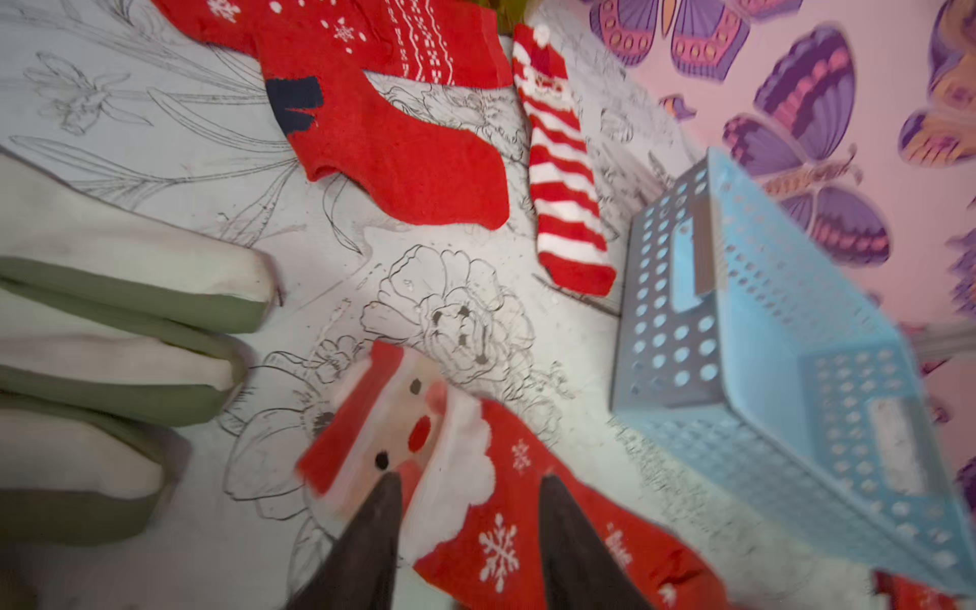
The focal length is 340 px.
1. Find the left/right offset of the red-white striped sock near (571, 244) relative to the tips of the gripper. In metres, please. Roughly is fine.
right 0.08m
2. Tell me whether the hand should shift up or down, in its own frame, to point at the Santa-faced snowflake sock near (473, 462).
down
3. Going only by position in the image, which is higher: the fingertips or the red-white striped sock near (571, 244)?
the red-white striped sock near (571, 244)
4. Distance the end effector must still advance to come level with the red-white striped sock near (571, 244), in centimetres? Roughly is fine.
19cm
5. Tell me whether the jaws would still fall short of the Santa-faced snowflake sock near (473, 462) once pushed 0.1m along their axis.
nope
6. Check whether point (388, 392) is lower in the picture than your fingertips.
nope
